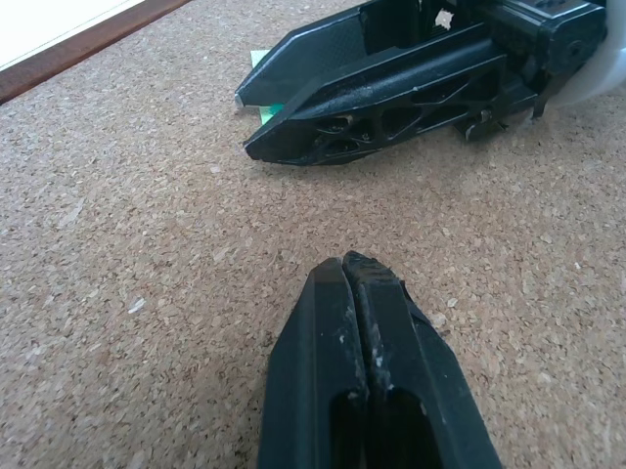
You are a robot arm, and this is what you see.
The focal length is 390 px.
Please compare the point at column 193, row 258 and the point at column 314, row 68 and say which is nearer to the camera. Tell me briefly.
Closer: the point at column 193, row 258
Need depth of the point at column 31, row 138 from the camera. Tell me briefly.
Looks like 13.7 cm.
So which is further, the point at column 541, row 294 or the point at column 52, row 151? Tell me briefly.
the point at column 52, row 151
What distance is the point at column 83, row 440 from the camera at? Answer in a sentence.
The depth is 7.8 cm.
